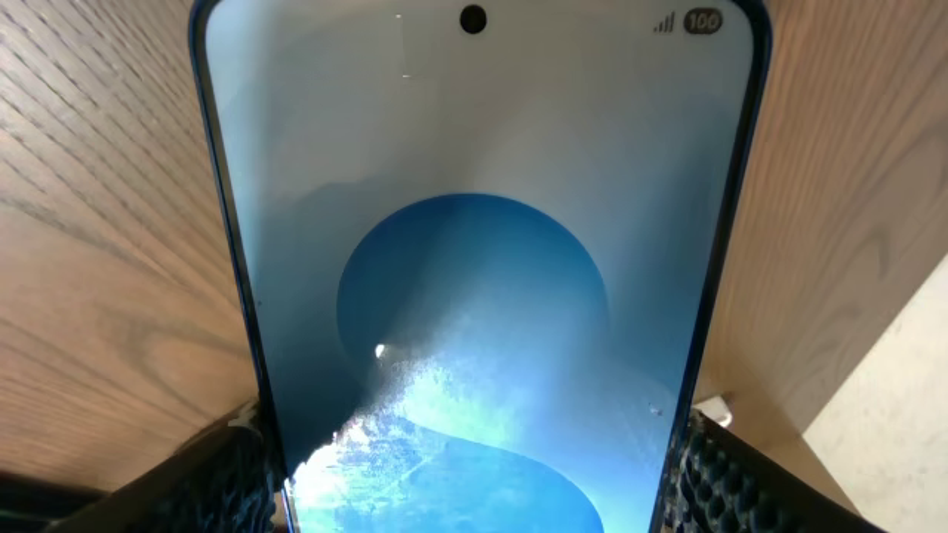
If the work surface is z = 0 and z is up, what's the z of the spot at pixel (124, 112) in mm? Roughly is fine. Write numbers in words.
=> Zero millimetres
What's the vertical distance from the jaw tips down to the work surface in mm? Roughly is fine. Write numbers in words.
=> One hundred forty millimetres
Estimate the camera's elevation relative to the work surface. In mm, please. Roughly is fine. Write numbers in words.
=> One hundred seventy-five millimetres
